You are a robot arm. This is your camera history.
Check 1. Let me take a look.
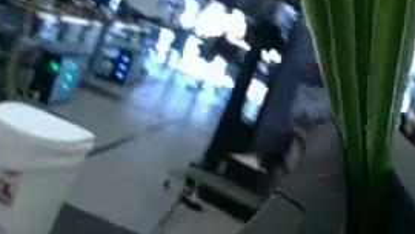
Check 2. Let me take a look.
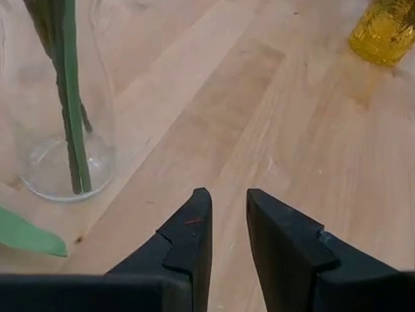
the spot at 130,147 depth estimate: 22 centimeters
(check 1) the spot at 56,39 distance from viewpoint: 492 centimeters
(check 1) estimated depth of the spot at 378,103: 8 centimeters
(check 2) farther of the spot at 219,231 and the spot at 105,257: the spot at 219,231
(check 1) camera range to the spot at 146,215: 325 centimeters
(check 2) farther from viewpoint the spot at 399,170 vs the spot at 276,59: the spot at 276,59
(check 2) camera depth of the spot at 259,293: 18 centimeters
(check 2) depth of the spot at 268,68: 31 centimeters
